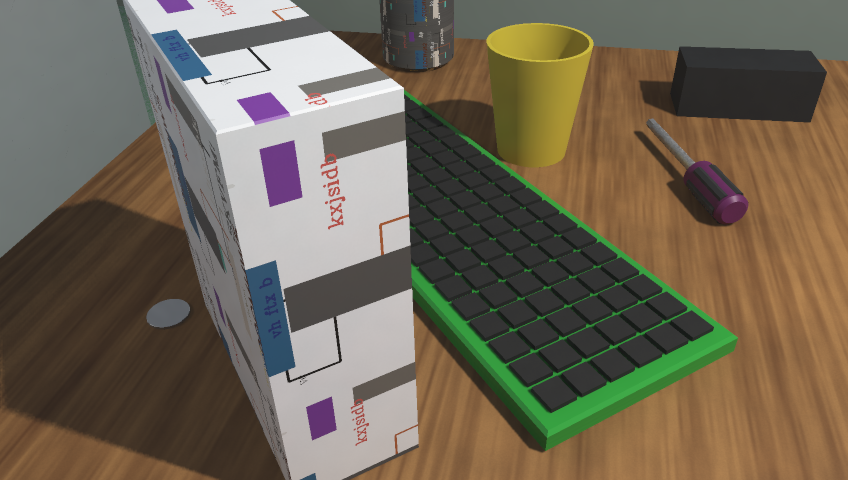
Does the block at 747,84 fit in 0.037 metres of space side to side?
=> No.
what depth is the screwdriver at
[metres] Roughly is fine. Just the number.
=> 0.49
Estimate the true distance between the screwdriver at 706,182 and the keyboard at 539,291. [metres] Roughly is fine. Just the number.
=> 0.17
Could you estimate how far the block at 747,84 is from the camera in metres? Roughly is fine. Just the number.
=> 0.60
